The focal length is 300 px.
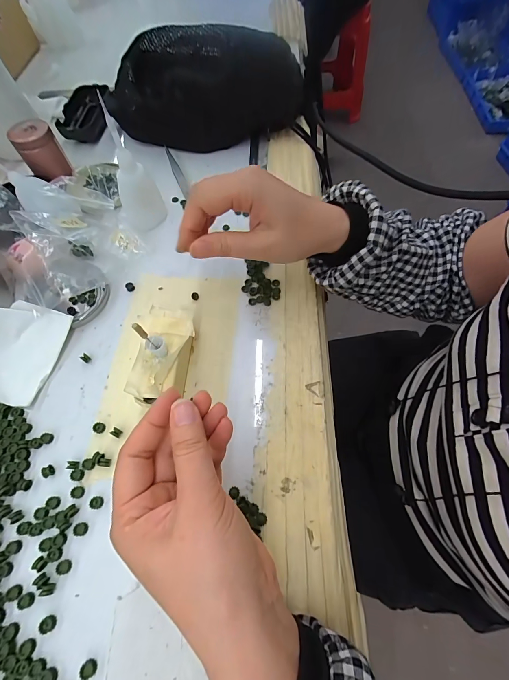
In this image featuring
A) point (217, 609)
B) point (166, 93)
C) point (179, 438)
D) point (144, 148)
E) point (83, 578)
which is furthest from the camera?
point (144, 148)

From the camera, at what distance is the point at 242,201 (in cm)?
22.3

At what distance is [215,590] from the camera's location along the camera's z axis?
0.13m

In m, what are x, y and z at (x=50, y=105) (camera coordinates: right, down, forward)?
(-0.308, -0.353, 0.461)

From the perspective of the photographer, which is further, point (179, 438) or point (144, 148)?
point (144, 148)

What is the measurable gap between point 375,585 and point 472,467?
0.25 m

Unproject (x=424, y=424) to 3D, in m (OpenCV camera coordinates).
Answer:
(0.173, 0.086, 0.305)

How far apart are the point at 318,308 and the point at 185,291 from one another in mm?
139

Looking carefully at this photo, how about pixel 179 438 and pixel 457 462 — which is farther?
pixel 457 462

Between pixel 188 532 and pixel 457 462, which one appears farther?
pixel 457 462

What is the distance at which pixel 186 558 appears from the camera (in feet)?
0.45

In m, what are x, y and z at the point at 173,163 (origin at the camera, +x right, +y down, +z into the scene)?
(-0.106, -0.230, 0.399)

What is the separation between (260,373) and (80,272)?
216 mm

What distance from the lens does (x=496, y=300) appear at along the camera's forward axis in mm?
233

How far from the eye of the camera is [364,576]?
0.36 metres

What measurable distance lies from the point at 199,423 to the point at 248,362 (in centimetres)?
10.9

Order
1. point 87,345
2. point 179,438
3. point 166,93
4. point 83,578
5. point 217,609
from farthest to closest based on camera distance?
point 166,93 > point 87,345 > point 83,578 > point 179,438 > point 217,609

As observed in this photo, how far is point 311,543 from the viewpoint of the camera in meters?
0.21

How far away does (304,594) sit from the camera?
7.81 inches

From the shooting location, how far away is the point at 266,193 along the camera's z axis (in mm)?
221

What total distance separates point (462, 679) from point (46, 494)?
1.07 meters

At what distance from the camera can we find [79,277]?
31.6 cm

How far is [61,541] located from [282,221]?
0.930ft
